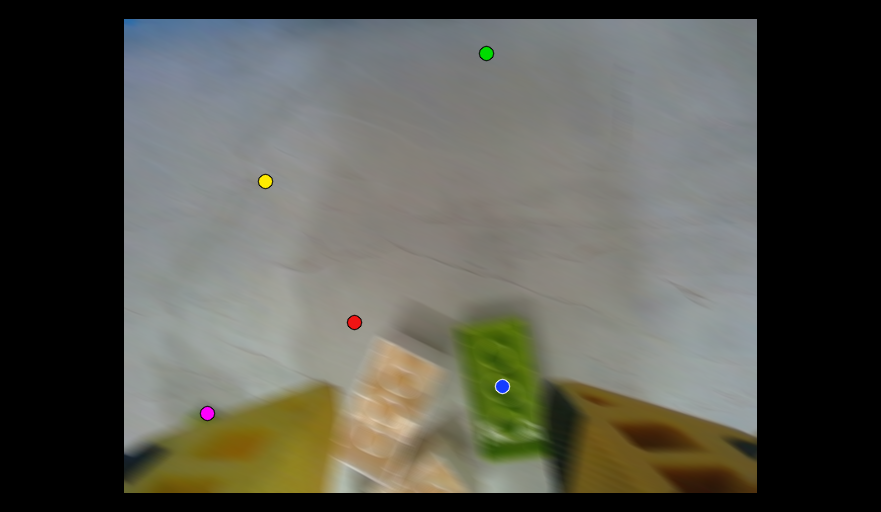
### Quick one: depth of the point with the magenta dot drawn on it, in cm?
It's about 21.6cm away.

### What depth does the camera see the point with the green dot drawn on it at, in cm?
Looks like 18.6cm.

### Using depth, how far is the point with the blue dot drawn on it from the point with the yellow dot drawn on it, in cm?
Best guess: 16.1cm.

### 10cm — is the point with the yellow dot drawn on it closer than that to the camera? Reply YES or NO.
NO.

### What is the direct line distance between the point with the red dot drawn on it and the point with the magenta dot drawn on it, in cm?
Looks like 10.2cm.

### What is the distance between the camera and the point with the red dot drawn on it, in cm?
20.1cm.

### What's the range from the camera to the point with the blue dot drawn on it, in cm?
The point with the blue dot drawn on it sits about 18.1cm away.

